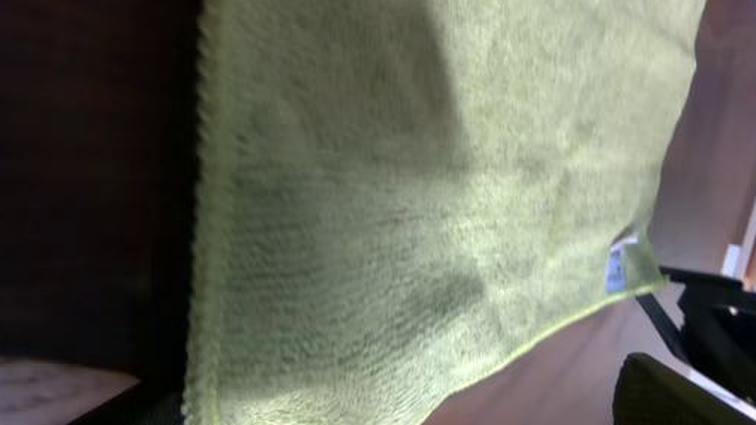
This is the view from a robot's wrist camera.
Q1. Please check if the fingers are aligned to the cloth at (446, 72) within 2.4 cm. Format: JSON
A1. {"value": false}

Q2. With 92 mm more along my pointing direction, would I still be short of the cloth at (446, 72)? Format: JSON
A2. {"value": false}

